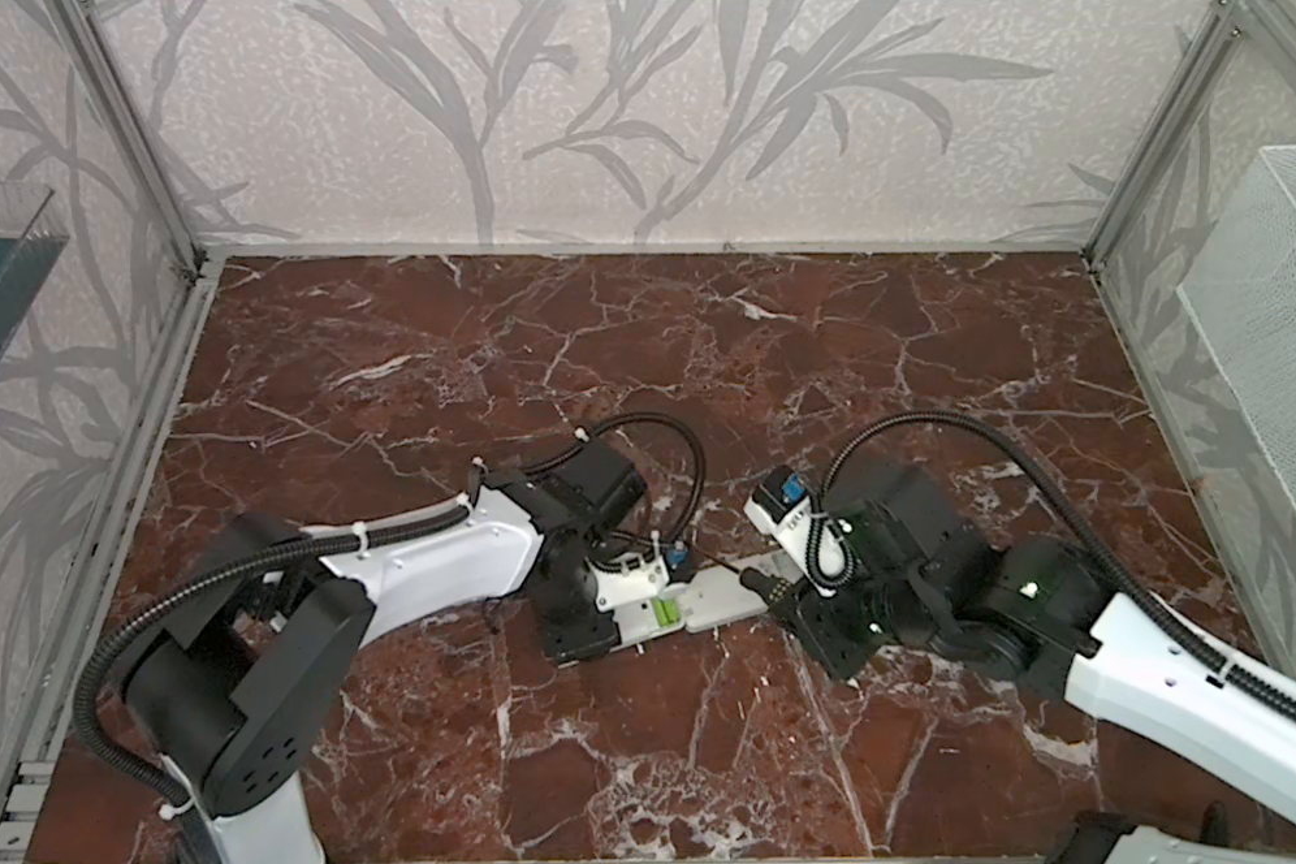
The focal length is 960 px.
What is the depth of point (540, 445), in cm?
106.6
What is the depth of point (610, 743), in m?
0.86
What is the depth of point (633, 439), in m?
1.06
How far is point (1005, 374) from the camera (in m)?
1.13
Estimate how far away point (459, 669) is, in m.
0.90
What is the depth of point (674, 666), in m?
0.91
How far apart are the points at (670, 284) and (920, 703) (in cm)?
56.5
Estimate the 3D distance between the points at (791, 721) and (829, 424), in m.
0.34
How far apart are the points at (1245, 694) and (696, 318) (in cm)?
76.2
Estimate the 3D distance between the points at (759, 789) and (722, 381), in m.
0.45
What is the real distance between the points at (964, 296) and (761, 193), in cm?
28.8
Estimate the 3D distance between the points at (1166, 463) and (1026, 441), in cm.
15.1
